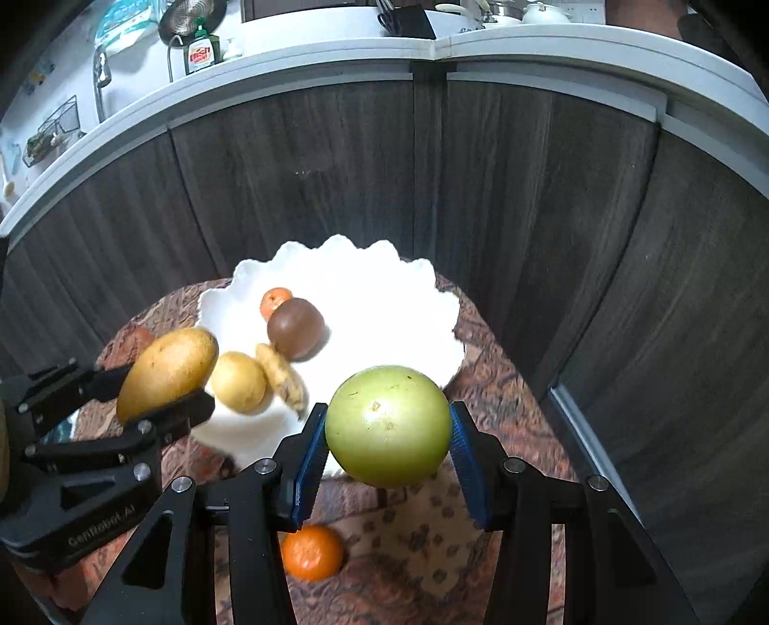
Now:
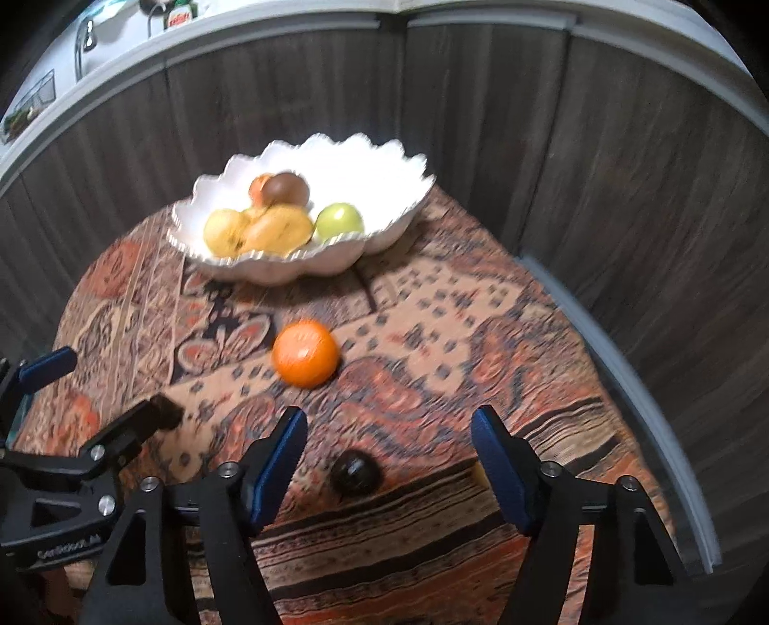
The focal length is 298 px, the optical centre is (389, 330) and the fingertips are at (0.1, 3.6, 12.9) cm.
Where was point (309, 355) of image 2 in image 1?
[313, 567]
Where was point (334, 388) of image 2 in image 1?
[336, 578]
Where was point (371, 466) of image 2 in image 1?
out of view
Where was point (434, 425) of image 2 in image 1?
[421, 619]
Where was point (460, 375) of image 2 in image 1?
[455, 578]
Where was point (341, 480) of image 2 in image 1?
out of view
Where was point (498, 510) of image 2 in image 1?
out of view
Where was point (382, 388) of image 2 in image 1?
[380, 584]
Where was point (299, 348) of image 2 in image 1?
[303, 560]
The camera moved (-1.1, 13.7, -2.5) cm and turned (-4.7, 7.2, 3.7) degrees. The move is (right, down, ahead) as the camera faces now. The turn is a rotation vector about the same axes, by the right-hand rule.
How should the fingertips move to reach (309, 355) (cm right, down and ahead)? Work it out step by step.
Match in image 1: (313, 567)
Lens distortion: too large to triangulate
Estimated depth ≈ 18.1 cm
Right of the camera = (x - centre x) · depth / focal length = (309 - 389) · 18.1 / 298 = -4.9 cm
Down from the camera = (y - centre y) · depth / focal length = (355 - 330) · 18.1 / 298 = 1.5 cm
From the fingertips = (right, down, depth) - fingertips = (-4.9, 1.5, 18.1) - (0.1, 3.6, 12.9) = (-5.0, -2.1, 5.2) cm
If I closed now, would that point be between the fingertips? no
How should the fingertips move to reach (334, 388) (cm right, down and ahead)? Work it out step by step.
Match in image 1: (336, 578)
Lens distortion: too large to triangulate
Estimated depth ≈ 19.9 cm
Right of the camera = (x - centre x) · depth / focal length = (334 - 389) · 19.9 / 298 = -3.7 cm
Down from the camera = (y - centre y) · depth / focal length = (388 - 330) · 19.9 / 298 = 3.9 cm
From the fingertips = (right, down, depth) - fingertips = (-3.7, 3.9, 19.9) - (0.1, 3.6, 12.9) = (-3.8, 0.3, 7.0) cm
If I closed now, would that point be between the fingertips? no
